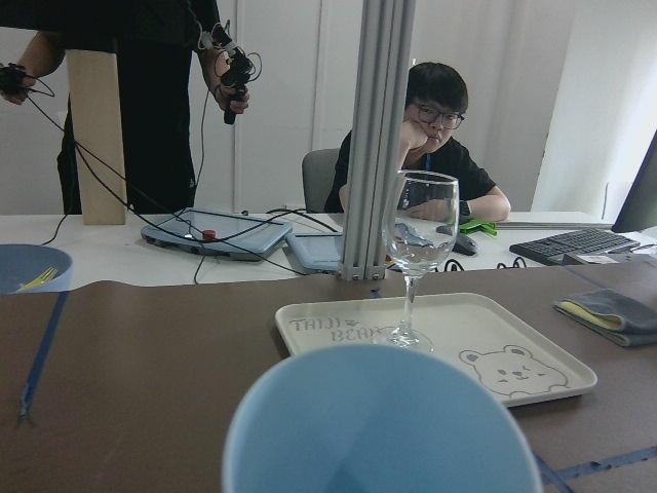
In the real scene, point (158, 27) and point (474, 224) are separated by 96.6 cm, point to point.
Measured from the camera, the closer of point (457, 340) and point (200, 367) is point (200, 367).
Looking through the camera, point (369, 262) is about 69.1 cm away.
